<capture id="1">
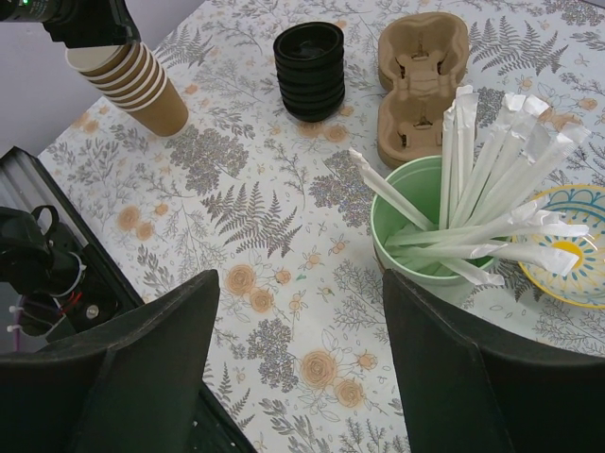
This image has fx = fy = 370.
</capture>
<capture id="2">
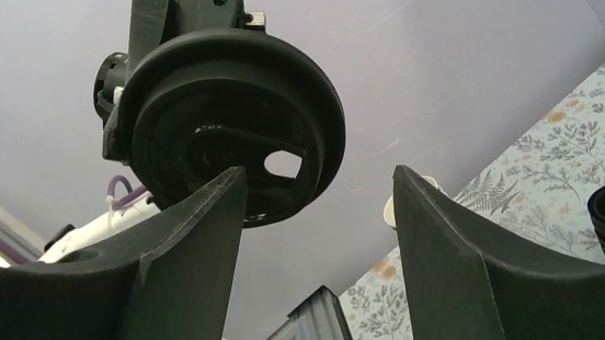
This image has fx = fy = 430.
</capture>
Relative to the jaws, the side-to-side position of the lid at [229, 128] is 3.2 cm left.
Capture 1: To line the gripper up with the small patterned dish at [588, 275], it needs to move 28.9 cm right.
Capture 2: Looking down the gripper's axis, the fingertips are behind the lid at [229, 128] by 1.7 cm.
